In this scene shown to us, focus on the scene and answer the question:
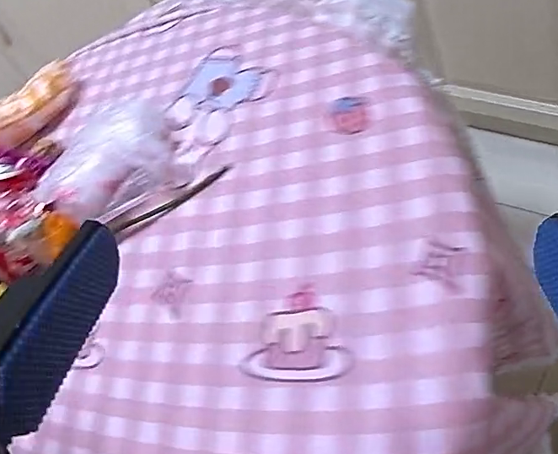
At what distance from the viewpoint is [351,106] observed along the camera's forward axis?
0.323 metres

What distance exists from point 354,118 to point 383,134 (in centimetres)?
2.5

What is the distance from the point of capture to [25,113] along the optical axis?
0.439 m

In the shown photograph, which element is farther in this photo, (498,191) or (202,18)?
(498,191)

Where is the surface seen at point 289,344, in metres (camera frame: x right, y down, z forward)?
(0.004, 0.061, 0.262)

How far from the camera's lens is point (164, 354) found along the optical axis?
0.289 meters

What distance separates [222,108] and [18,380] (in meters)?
0.317

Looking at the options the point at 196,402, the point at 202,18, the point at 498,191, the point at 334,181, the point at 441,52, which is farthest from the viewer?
the point at 498,191

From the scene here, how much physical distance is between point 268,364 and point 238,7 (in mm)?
323

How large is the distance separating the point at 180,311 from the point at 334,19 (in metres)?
0.313

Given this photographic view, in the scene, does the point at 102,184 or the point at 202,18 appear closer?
the point at 102,184

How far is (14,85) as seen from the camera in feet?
3.900

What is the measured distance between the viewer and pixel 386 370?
23.4 cm

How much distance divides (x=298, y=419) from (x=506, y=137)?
990 millimetres

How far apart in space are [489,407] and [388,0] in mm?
400

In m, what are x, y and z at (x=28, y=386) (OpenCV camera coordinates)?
(-0.044, 0.031, 0.082)

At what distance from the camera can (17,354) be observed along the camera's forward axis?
79 millimetres

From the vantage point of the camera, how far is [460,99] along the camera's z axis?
1.005 metres

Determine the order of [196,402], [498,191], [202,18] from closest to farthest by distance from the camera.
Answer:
[196,402], [202,18], [498,191]

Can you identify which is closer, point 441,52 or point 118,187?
point 118,187

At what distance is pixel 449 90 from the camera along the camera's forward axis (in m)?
1.005

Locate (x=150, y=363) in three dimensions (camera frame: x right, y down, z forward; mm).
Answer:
(-73, 82, 289)

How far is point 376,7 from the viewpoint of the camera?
1.518 feet
